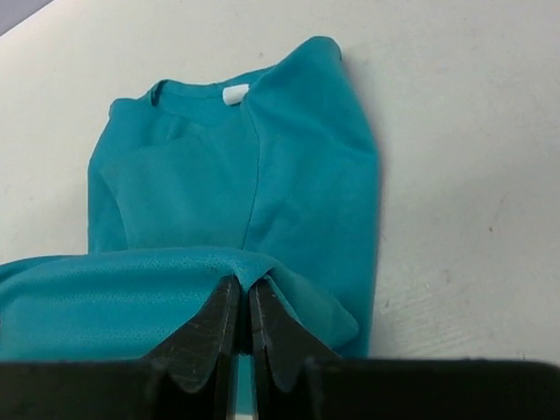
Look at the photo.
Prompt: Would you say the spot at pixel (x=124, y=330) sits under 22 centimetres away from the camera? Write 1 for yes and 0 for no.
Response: 1

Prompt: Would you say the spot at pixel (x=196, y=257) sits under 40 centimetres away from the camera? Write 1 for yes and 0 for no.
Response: 1

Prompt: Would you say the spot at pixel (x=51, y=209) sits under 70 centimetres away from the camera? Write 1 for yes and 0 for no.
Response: 1

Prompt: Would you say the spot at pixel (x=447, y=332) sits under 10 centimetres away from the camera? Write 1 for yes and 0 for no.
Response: 0

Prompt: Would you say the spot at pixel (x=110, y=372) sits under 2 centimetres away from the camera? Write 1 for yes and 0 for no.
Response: 0

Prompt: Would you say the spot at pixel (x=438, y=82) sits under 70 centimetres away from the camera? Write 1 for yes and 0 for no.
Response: 1

